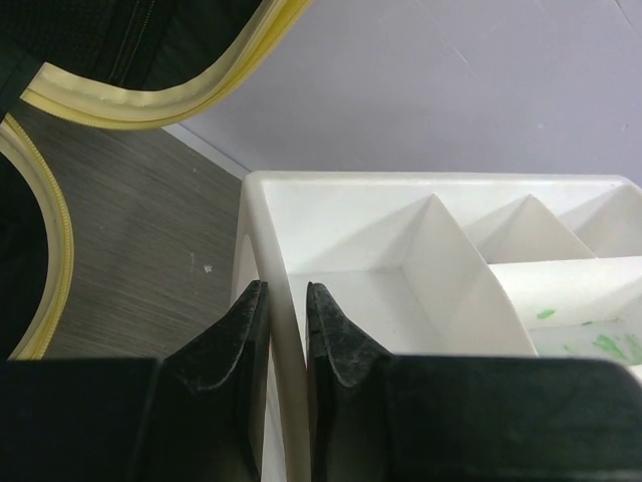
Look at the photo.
Which is further into the scene, the point at (x=510, y=109) or the point at (x=475, y=302)? Format: JSON
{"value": "point at (x=510, y=109)"}
Please compute the straight-line distance between the point at (x=203, y=102) and the point at (x=475, y=302). Answer in mm. Format: JSON
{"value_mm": 165}
From the camera's viewpoint, is the point at (x=360, y=170) closer in than the point at (x=203, y=102)? Format: JSON
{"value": false}
What's the z-distance of the point at (x=130, y=408) from the camera in mm? Format: JSON
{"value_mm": 31}
